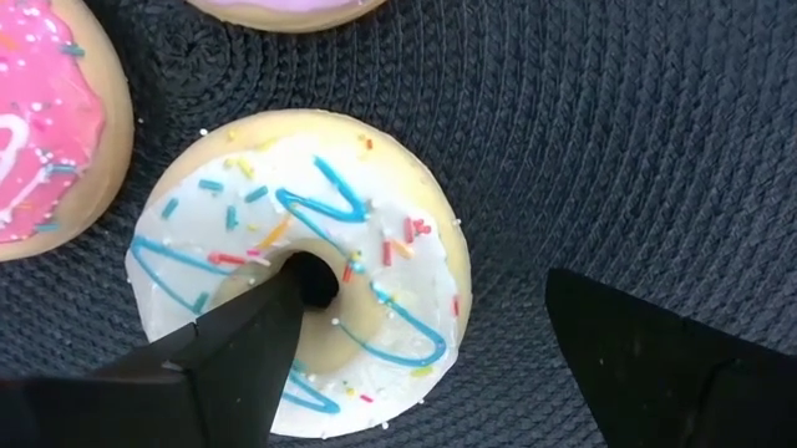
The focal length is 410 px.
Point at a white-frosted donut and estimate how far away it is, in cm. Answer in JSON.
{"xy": [297, 182], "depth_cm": 7.8}
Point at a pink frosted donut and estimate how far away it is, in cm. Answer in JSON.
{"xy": [65, 100], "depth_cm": 8.5}
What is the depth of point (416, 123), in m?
0.105
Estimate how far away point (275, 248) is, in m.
0.084
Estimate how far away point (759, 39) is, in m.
0.096
